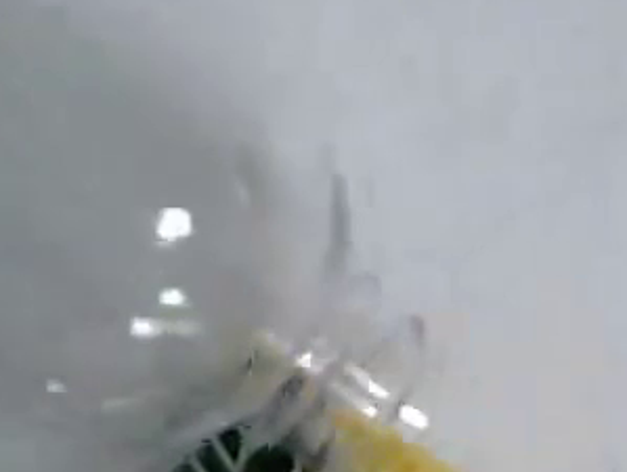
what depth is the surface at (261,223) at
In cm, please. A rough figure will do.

14 centimetres

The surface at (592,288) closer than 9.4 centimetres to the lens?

no

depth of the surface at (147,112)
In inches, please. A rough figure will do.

6 inches

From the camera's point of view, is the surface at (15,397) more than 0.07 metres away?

yes

